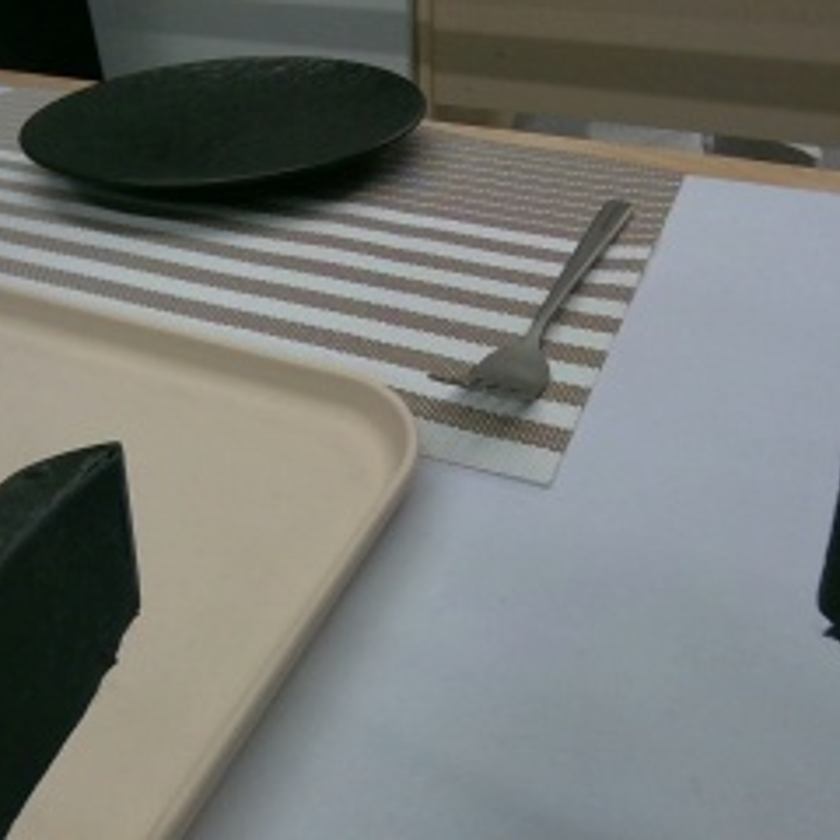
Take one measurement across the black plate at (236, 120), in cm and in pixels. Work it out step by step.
Actual span ≈ 20.2 cm
Edge pixels: (24, 148), (423, 98)
Apparent span = √((423 − 24)² + (148 − 98)²) = 402 px
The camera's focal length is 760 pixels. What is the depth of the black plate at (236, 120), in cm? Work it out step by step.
Distance = focal length × actual span / apparent span = 760 × 20.2 / 402 = 38.2 cm
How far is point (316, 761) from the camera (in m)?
0.148
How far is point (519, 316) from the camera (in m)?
0.276
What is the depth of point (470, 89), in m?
1.439
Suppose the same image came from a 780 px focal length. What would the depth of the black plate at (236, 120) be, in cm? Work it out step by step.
Distance = focal length × actual span / apparent span = 780 × 20.2 / 402 = 39.2 cm
